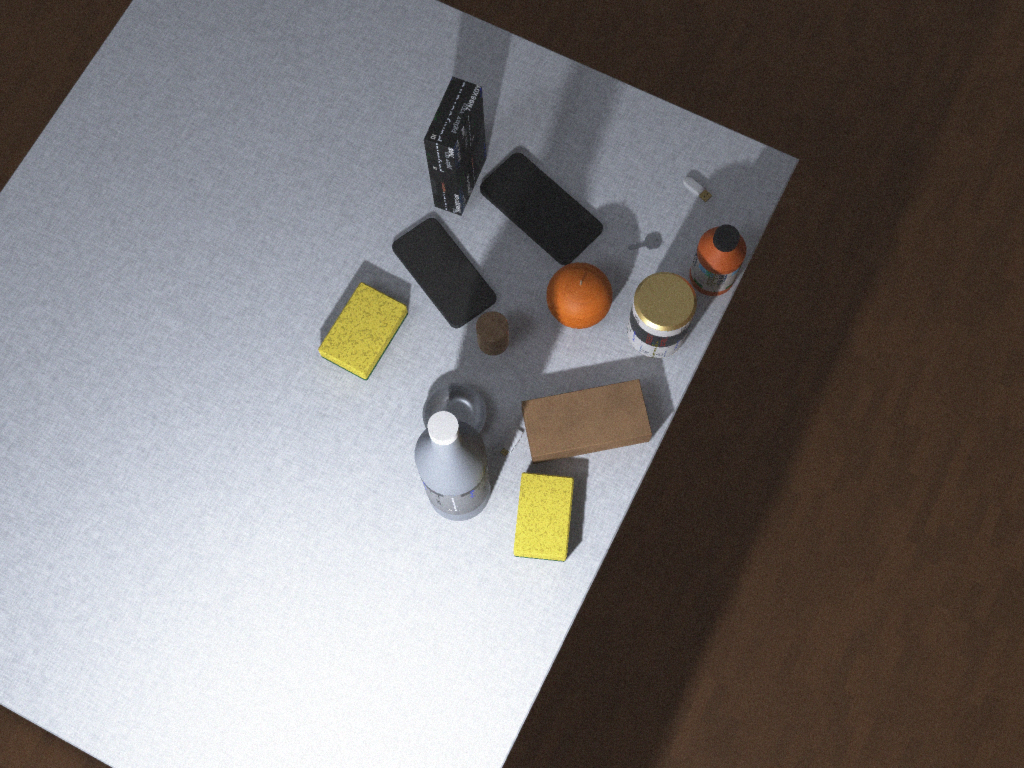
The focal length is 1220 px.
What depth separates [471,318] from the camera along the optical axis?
153.8 centimetres

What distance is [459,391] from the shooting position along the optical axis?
1505 mm

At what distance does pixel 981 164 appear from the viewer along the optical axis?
8.227 feet

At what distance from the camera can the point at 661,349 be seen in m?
1.490

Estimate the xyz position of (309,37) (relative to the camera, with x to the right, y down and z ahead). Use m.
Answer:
(-0.275, -0.471, 1.666)

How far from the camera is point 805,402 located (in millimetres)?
2365

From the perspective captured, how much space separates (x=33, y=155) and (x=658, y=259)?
2.735 ft

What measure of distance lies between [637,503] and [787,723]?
47.5 centimetres

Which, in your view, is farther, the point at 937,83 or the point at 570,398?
the point at 937,83

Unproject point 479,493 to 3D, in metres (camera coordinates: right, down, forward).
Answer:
(-0.037, 0.123, 1.377)

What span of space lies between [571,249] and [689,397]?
87.4 centimetres

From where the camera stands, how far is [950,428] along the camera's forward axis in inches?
92.39

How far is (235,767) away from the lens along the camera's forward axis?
139.0 cm

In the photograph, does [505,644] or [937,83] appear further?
[937,83]

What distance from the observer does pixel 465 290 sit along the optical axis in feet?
5.076

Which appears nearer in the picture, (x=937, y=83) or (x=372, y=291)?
(x=372, y=291)

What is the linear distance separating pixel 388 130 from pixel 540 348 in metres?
0.365
